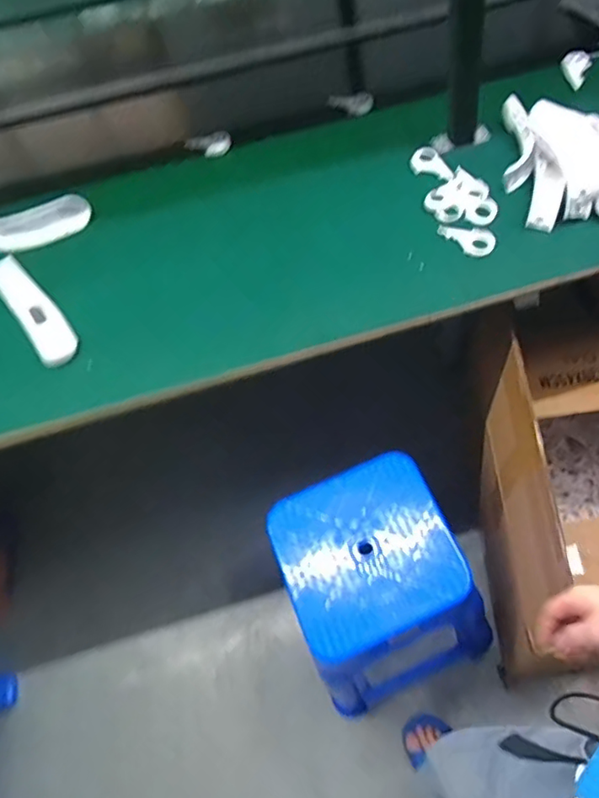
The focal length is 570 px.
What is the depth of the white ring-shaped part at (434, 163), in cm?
102.8
